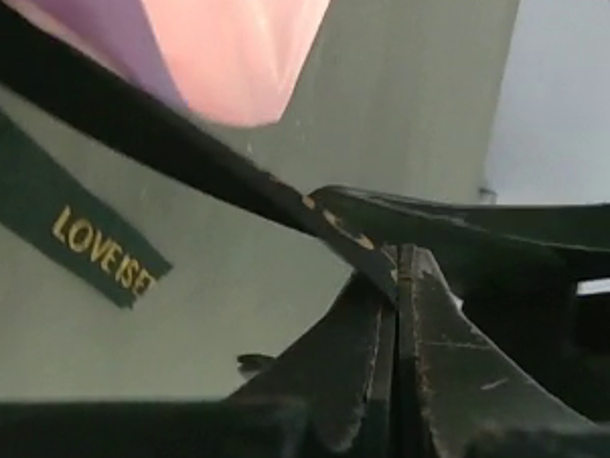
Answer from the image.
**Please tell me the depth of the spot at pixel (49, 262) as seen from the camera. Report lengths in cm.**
26.6 centimetres

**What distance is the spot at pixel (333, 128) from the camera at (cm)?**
43.0 centimetres

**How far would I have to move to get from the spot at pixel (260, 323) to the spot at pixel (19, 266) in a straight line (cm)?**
18.6 centimetres

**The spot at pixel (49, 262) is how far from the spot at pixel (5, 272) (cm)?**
1.8 centimetres

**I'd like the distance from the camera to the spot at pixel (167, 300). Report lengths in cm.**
33.6 centimetres

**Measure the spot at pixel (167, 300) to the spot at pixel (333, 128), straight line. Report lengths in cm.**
14.5 centimetres

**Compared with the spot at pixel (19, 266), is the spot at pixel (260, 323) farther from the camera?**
yes

